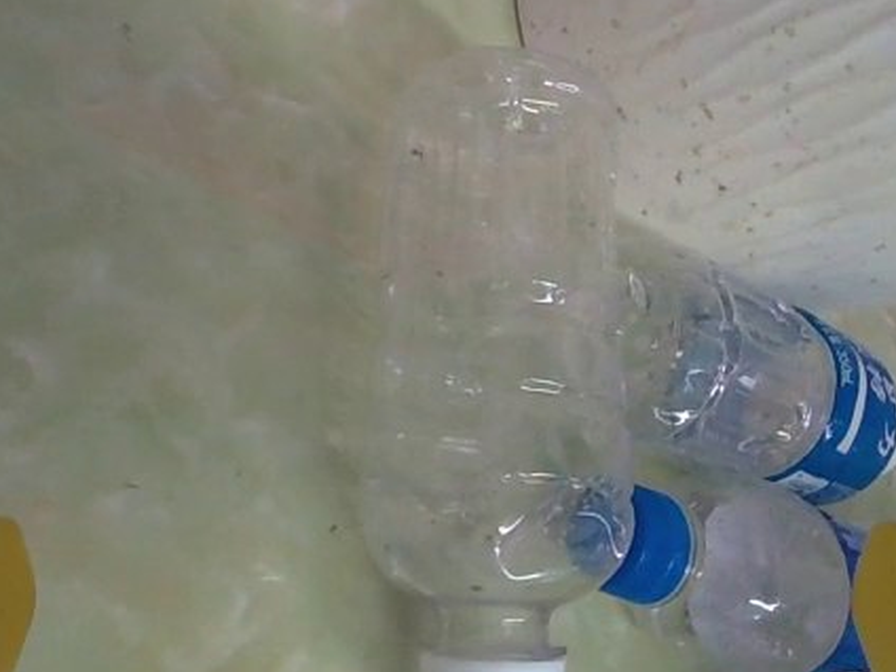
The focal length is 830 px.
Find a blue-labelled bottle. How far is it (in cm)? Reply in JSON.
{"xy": [742, 381], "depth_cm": 22.7}
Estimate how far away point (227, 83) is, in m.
0.214
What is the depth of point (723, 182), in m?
0.263
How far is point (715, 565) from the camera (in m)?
0.232
